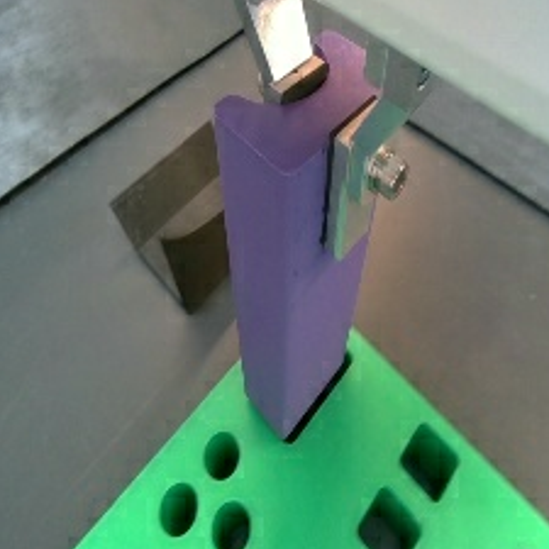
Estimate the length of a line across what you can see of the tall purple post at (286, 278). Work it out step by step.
Actual span ≈ 14.7 cm
Endpoints: (279, 435), (295, 104)
Span in the image = sqrt((295 - 279)^2 + (435 - 104)^2) = 331 px
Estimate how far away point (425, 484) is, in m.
0.252
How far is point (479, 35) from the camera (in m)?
0.065
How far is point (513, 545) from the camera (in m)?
0.200
